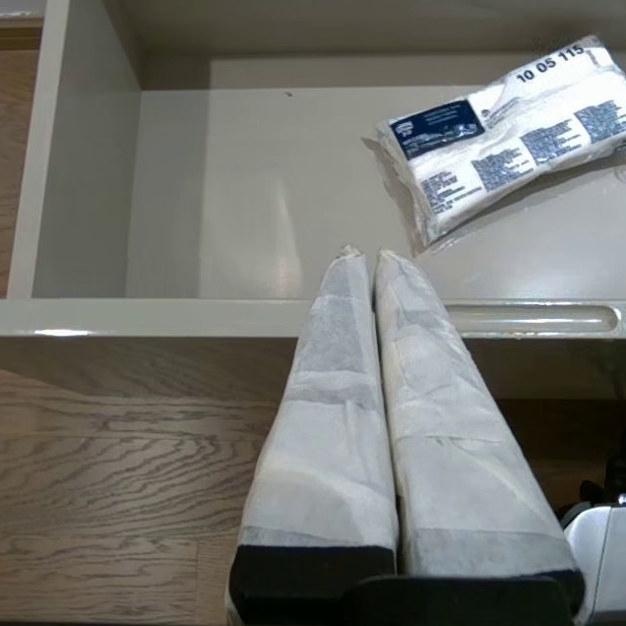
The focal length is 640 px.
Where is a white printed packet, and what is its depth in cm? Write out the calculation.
Pixel: (559, 113)
Edge pixels: (406, 183), (624, 74)
Size in the image = sqrt((624 - 406)^2 + (183 - 74)^2) = 244 px
Actual size: about 19.4 cm
Distance = focal length * actual size / size in the image = 640 * 19.4 / 244 = 50.9 cm
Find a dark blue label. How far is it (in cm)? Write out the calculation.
Pixel: (427, 131)
Edge pixels: (399, 142), (474, 114)
Size in the image = sqrt((474 - 399)^2 + (142 - 114)^2) = 80 px
Actual size: about 6.7 cm
Distance = focal length * actual size / size in the image = 640 * 6.7 / 80 = 53.6 cm
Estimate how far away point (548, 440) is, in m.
0.86
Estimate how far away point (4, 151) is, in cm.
102.9
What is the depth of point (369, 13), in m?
0.52
